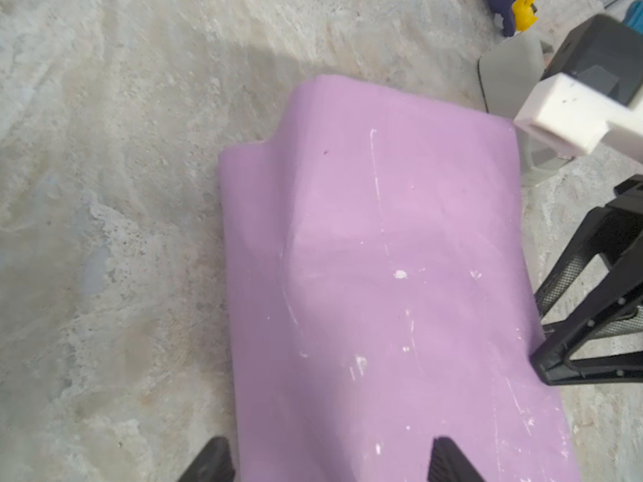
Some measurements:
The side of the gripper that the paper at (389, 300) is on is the right.
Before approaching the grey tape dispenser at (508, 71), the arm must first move 6.3 inches right and 2.2 inches up.
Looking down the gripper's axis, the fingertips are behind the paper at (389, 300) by 2.4 inches.
